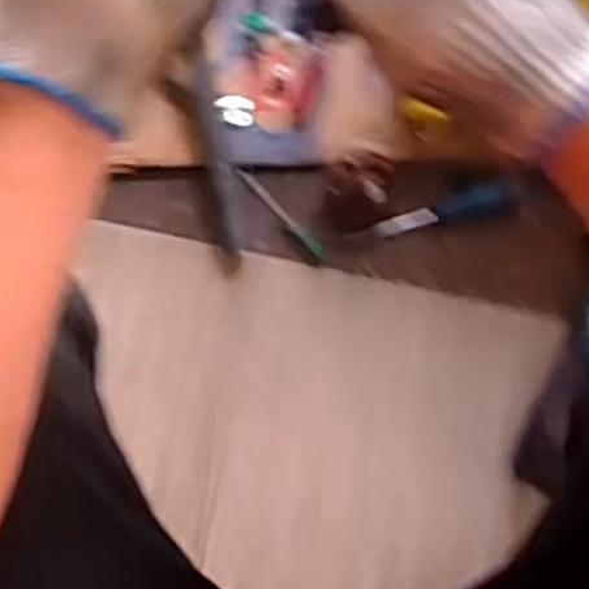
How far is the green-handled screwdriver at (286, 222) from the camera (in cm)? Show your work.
Edge pixels: (241, 168), (324, 264)
Real size across the view ≈ 12.2 cm
Size in the image = √((324 - 241)² + (264 - 168)²) = 127 px
Focal length ≈ 880 px
Depth = focal length · real size / size in the image = 880 · 12.2 / 127 = 84.5 cm
